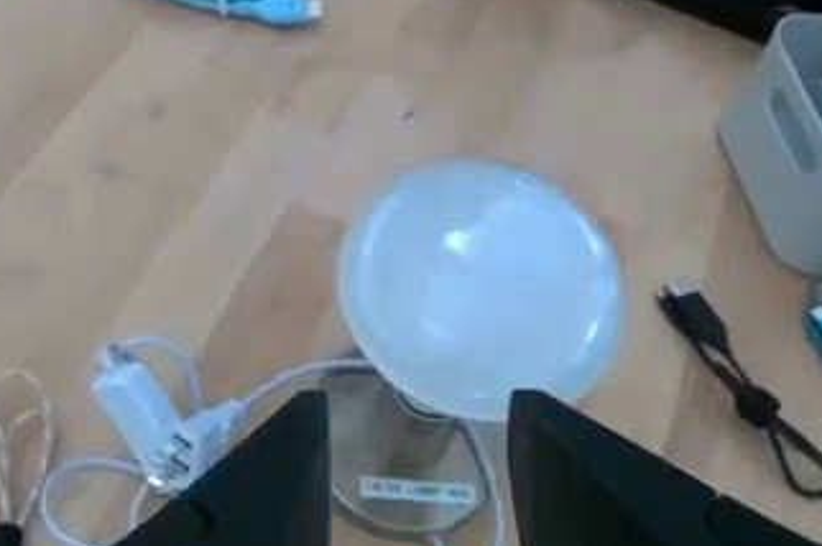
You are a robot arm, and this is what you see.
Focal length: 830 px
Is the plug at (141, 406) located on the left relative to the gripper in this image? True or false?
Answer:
True
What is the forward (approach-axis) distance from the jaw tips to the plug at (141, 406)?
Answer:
8.4 in
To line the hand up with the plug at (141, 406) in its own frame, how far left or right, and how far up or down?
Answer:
Left by 3.7 in, down by 4.7 in
